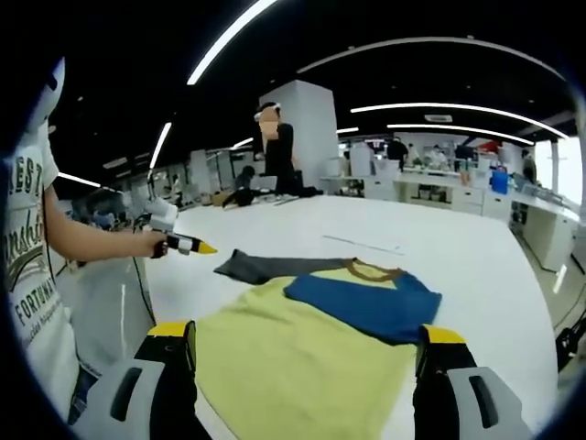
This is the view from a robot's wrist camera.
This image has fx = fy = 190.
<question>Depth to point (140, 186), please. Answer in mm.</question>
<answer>~3693mm.</answer>
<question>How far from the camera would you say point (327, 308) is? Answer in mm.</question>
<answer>~331mm.</answer>
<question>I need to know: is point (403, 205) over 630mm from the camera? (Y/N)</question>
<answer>Y.</answer>
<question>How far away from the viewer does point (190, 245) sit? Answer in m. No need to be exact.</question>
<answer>~0.41m.</answer>
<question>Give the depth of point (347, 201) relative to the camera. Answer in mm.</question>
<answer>~1117mm.</answer>
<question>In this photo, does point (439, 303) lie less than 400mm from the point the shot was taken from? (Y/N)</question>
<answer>Y.</answer>
